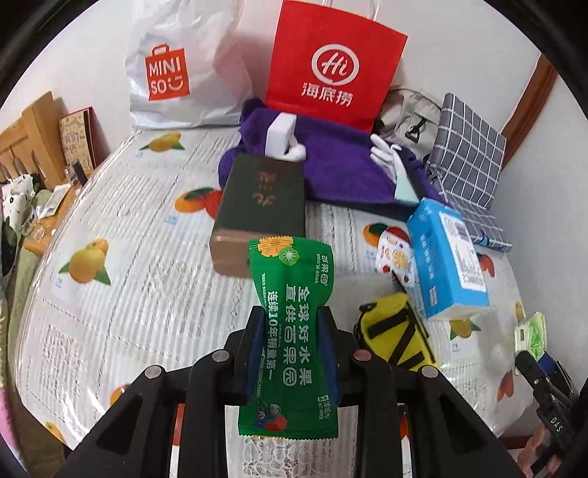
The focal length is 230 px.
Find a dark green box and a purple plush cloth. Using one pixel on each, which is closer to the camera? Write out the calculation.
Dark green box: pixel (265, 206), depth ≈ 19.2 cm
Purple plush cloth: pixel (331, 162), depth ≈ 35.4 cm
Compare the depths: 19.2 < 35.4
Closer: dark green box
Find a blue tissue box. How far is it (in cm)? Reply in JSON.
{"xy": [445, 257], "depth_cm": 21.9}
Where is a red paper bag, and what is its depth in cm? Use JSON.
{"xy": [331, 63], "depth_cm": 28.5}
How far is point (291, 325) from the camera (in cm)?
11.3
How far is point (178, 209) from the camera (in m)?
0.250
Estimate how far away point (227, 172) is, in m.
0.253
